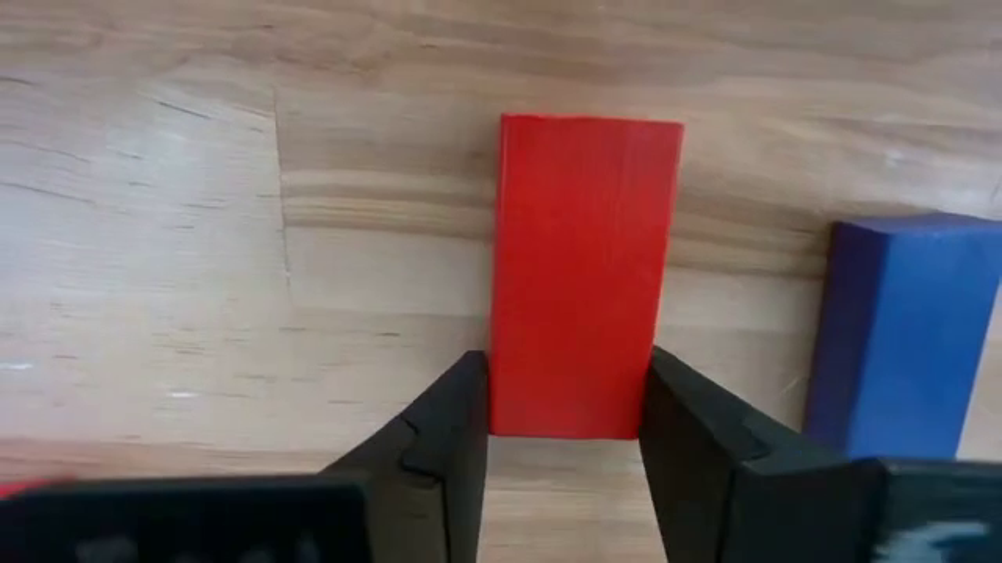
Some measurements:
**Before I do anything, I need to know how wide the red block near (583, 268) is.**
About 3.0cm.

**How long would the red block near (583, 268) be if I held it up to a ruler?**
About 5.9cm.

**In three-dimensional space, how far apart are the blue block near (907, 327) and the red block near (583, 268)?**
About 6.5cm.

**How much distance separates the camera from the red block near (583, 268)?**
About 8.9cm.

**What's the z-distance of the blue block near (907, 327) from the camera?**
About 9.6cm.

